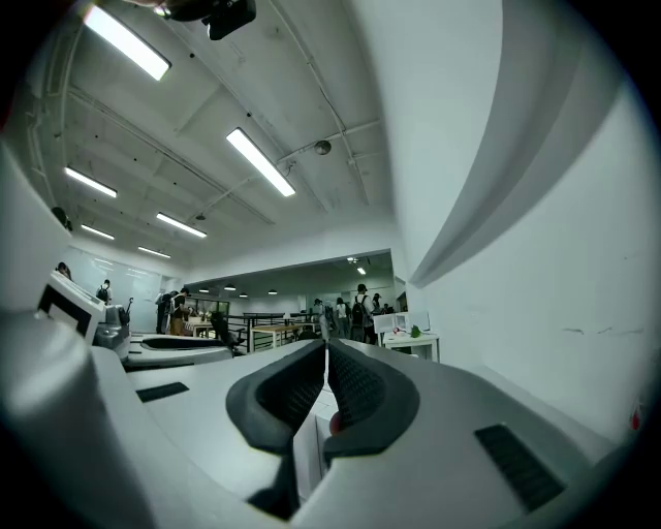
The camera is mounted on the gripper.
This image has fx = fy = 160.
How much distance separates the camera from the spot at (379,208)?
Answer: I'd estimate 289.9 cm.
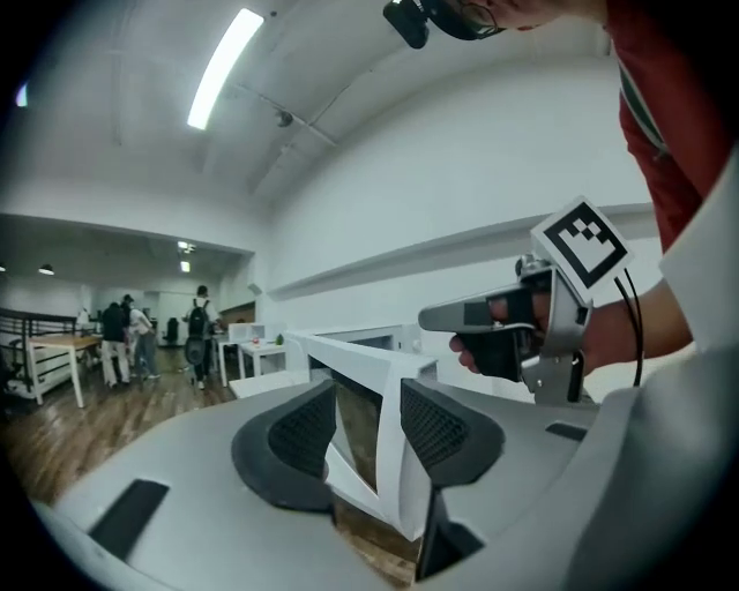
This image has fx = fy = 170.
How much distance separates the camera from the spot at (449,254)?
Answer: I'd estimate 107.9 cm.
